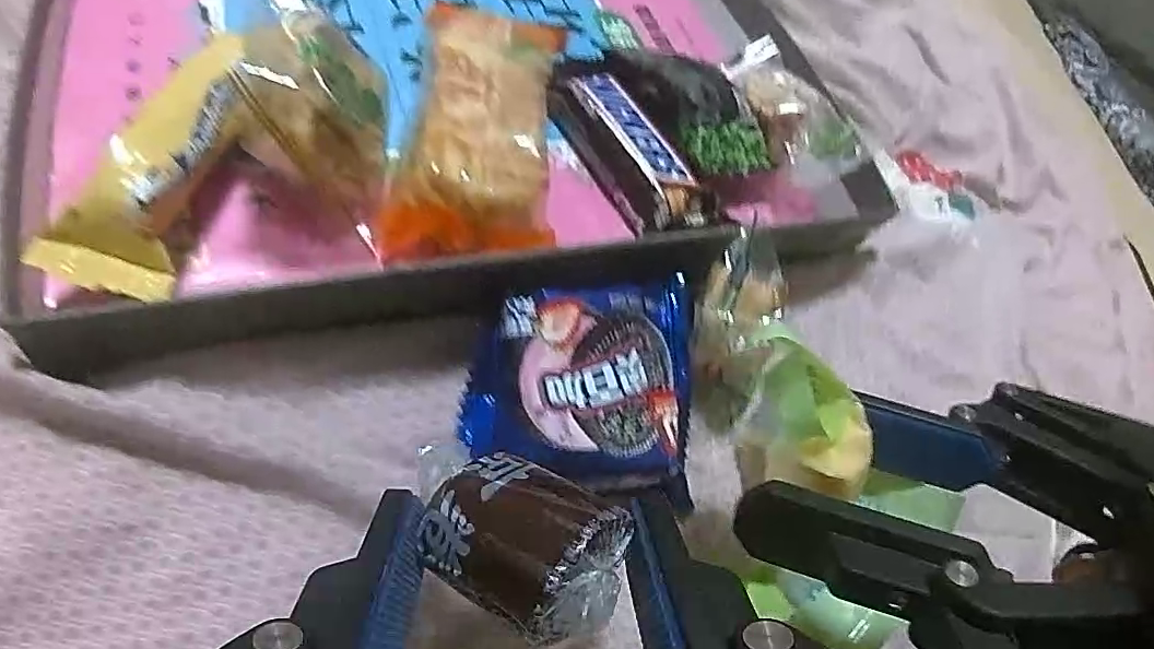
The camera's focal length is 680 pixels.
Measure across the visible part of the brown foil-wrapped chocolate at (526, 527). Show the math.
Real size ≈ 2.6 cm
Edges: (487, 611), (553, 473)
Size in pixels = √((553 - 487)² + (611 - 473)²) = 153 px
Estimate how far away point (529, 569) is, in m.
0.101
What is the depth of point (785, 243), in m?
0.223
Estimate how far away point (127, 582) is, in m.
0.124
